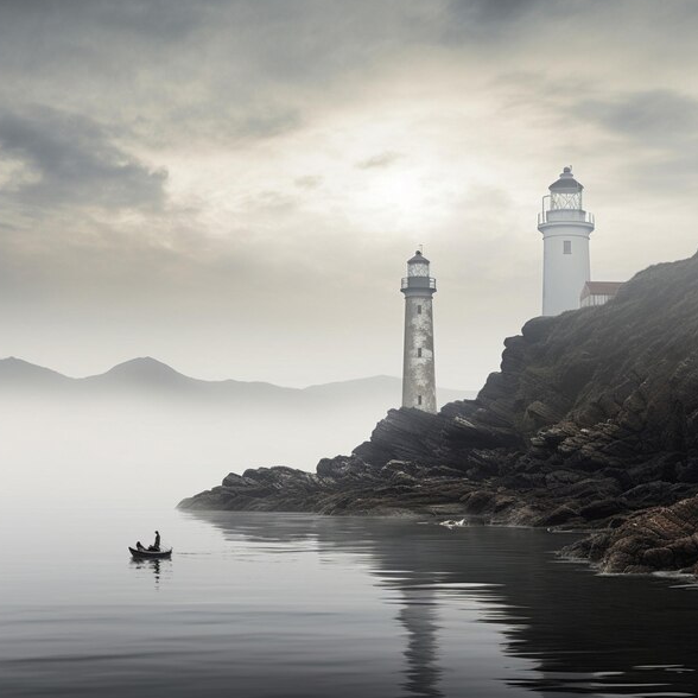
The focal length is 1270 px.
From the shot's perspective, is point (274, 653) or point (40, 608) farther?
point (40, 608)

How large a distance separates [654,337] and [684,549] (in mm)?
42137

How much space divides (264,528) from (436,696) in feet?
181

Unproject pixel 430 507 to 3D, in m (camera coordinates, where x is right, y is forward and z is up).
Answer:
(5.03, 78.74, -9.81)

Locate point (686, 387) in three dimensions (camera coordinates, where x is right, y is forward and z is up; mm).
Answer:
(16573, 62414, -1894)

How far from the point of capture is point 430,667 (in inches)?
783

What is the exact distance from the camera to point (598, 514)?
57906mm

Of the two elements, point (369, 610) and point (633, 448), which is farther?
point (633, 448)

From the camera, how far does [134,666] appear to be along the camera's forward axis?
2011 cm

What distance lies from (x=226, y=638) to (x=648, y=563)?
16.7m

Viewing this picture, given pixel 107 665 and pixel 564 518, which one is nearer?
pixel 107 665

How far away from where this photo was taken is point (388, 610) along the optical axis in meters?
28.4

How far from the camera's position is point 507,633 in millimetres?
24003

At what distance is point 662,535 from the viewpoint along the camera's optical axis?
38238mm

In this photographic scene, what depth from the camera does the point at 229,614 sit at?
28.0 meters

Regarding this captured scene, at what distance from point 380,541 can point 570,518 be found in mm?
10345

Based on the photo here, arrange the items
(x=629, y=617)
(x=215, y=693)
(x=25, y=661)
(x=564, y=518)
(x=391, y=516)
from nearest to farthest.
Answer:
(x=215, y=693)
(x=25, y=661)
(x=629, y=617)
(x=564, y=518)
(x=391, y=516)

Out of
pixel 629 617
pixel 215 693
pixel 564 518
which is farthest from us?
pixel 564 518

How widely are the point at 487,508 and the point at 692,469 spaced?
14.5 metres

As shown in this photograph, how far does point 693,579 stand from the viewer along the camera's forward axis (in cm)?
3336

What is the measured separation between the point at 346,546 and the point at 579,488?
56.4 ft

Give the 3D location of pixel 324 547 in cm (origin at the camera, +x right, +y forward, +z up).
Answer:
(-99, 5180, -809)

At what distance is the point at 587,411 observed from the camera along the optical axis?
2829 inches
